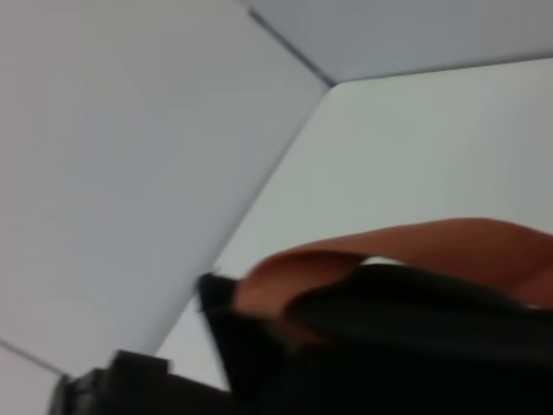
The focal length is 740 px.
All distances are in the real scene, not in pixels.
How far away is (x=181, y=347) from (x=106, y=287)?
0.334ft

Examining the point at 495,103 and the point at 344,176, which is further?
the point at 344,176

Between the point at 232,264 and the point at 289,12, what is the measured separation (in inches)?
10.73

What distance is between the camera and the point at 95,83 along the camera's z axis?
0.768m

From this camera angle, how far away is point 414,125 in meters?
0.660

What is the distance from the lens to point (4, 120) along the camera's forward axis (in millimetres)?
732

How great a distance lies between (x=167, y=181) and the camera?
81.5 centimetres

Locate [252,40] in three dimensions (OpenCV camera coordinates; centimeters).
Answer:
(-2.8, -19.0, 84.1)

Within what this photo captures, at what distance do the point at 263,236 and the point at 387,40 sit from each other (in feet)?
0.776

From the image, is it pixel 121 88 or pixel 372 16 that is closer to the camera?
pixel 372 16

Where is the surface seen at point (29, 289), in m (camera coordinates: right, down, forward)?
(-0.244, 0.081, 0.760)

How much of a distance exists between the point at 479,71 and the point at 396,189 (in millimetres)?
128

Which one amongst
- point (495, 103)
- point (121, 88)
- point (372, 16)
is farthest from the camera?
point (121, 88)

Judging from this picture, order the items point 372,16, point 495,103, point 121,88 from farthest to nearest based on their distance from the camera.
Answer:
1. point 121,88
2. point 372,16
3. point 495,103

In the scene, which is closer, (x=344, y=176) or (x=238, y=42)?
(x=344, y=176)

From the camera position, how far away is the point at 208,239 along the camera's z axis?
2.763ft

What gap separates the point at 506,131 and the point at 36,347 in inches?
20.01

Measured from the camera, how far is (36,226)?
0.756m

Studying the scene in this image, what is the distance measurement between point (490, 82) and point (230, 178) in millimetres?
341

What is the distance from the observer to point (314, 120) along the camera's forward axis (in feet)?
2.809

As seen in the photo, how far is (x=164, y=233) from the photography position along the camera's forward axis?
81.8cm

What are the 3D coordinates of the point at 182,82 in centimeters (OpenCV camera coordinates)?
(-10.2, -13.6, 81.0)

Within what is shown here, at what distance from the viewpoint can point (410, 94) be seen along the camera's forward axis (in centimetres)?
70.1
